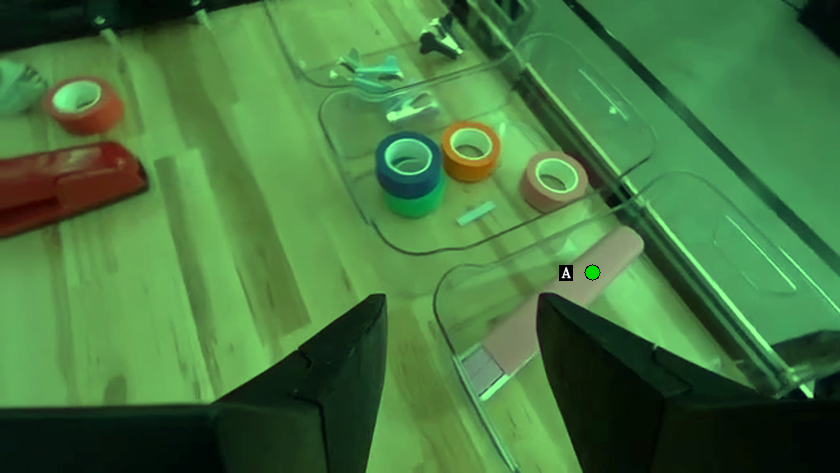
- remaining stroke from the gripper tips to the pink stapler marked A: 7.7 inches
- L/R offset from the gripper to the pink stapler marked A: right 4.5 inches
